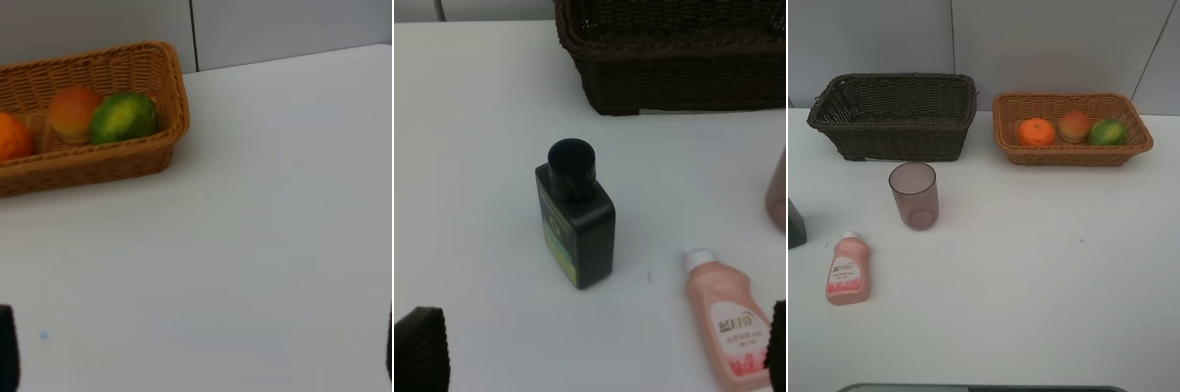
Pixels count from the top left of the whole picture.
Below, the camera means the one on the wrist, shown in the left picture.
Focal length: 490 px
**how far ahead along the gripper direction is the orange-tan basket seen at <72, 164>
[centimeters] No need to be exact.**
36 cm

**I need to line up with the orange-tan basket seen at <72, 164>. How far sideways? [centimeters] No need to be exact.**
11 cm to the left

